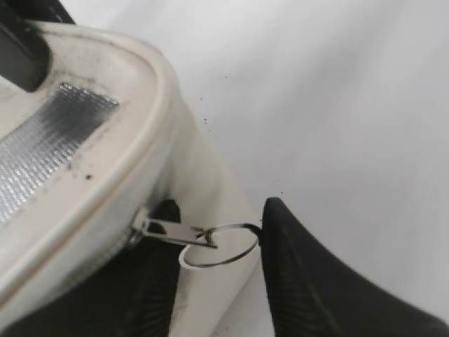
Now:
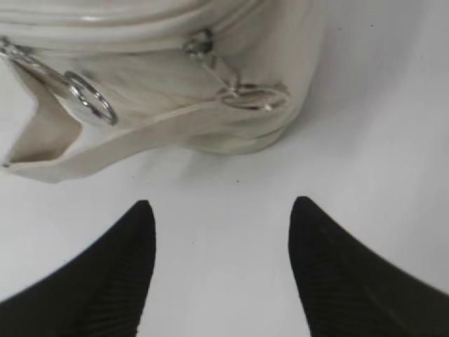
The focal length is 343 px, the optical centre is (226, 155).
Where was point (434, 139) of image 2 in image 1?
out of view
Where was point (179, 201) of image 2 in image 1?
out of view
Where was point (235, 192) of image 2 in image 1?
out of view
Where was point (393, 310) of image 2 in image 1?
on the gripper
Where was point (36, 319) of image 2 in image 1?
on the gripper
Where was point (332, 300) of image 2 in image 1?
on the gripper
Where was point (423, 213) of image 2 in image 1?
out of view
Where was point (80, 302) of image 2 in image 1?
on the gripper
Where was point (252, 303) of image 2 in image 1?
out of view
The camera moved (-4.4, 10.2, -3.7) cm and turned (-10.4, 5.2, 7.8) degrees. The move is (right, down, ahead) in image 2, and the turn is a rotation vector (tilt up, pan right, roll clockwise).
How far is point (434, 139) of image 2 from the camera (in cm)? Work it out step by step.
Same point in image 1: out of view, so can't triangulate
Depth ~ 17.5 cm
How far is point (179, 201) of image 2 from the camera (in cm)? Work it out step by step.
Same point in image 1: out of view, so can't triangulate
Depth ~ 20.5 cm
